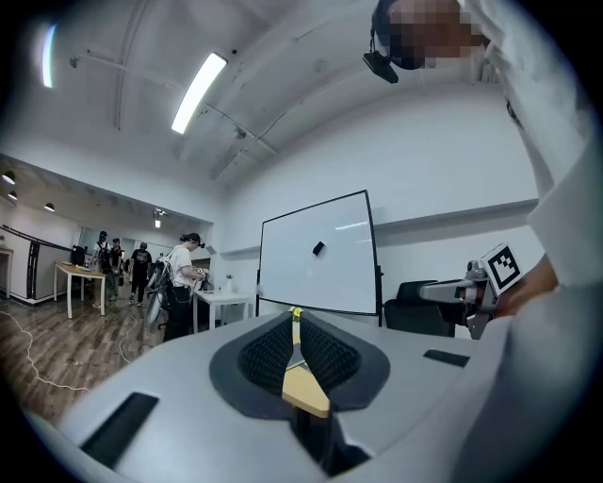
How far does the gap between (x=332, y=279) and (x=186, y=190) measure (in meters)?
3.339

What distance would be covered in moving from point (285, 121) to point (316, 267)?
82.82 inches

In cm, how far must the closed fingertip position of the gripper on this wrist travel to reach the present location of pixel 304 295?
114.4

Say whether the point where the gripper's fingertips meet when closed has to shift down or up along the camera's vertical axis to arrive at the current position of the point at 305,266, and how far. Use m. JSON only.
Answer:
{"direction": "down", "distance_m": 0.162}

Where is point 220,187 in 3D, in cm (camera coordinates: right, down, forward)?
(-198.8, -136.4, 314.5)

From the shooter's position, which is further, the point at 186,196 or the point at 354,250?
the point at 186,196

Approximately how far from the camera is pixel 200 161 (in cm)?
256.6

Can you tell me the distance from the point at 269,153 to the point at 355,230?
2.216m

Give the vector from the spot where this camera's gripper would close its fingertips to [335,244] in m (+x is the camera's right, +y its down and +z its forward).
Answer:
(0.276, -0.031, 0.998)

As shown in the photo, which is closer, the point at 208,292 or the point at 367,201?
the point at 367,201

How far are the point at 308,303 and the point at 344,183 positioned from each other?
1.203 m

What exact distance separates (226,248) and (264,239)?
143.4cm

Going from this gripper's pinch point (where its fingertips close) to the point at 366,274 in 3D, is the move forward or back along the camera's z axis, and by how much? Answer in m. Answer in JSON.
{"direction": "forward", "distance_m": 0.814}

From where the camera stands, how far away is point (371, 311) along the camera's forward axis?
0.845 meters

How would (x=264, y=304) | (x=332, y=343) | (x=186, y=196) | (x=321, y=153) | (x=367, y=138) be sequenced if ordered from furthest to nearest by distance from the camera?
(x=186, y=196)
(x=264, y=304)
(x=321, y=153)
(x=367, y=138)
(x=332, y=343)

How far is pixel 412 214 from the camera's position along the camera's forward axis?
93.6 cm

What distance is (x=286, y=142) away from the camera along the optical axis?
212.0cm

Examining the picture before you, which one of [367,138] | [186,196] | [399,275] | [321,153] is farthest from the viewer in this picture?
[186,196]

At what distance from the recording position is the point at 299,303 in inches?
47.09

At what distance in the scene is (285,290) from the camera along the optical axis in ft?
4.339

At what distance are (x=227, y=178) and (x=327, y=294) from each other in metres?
3.337

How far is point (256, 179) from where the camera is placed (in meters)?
2.490

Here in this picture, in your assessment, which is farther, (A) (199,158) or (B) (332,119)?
(A) (199,158)

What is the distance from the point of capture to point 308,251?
125.2 centimetres

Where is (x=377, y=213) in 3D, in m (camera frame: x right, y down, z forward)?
(0.657, -0.242, 1.112)

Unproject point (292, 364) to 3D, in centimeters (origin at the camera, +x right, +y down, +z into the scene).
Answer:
(-3.0, 49.2, 46.7)

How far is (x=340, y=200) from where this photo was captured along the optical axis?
1.165m
